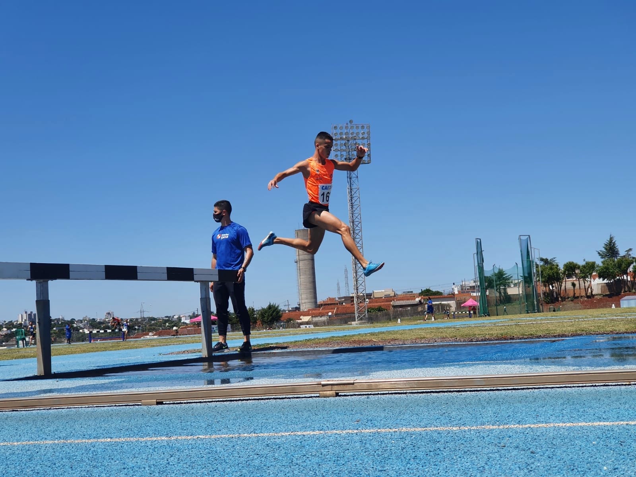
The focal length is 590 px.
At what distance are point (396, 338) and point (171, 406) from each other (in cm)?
699

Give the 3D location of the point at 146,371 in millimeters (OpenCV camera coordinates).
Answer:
(-2198, 1703, 7598)

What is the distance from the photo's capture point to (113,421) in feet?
13.2

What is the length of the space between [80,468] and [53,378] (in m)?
4.88

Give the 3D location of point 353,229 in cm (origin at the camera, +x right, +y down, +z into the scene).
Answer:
(343, -82, 5703)

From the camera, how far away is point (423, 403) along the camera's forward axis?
3973mm

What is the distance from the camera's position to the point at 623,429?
2.96 m

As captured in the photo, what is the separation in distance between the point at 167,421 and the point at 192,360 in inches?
200

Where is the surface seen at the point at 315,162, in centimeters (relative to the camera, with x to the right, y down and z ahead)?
(-4, -97, 753)

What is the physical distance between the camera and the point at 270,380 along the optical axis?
535cm

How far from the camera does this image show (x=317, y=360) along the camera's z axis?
7391 millimetres

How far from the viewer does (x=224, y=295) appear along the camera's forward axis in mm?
9758

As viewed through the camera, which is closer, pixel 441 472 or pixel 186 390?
pixel 441 472

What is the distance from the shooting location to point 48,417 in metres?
4.32

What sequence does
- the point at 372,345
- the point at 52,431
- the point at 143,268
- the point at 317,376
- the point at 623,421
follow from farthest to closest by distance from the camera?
the point at 372,345 → the point at 143,268 → the point at 317,376 → the point at 52,431 → the point at 623,421

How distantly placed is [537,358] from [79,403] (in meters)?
4.34

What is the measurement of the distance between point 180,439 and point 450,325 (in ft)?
51.7

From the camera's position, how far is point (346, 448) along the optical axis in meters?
2.92

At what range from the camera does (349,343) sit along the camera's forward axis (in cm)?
1005

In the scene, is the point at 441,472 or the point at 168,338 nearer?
the point at 441,472

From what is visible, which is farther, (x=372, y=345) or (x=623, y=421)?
(x=372, y=345)

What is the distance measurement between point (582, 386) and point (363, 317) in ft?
190

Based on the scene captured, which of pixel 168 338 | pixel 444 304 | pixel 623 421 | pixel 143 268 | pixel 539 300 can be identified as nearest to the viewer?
pixel 623 421
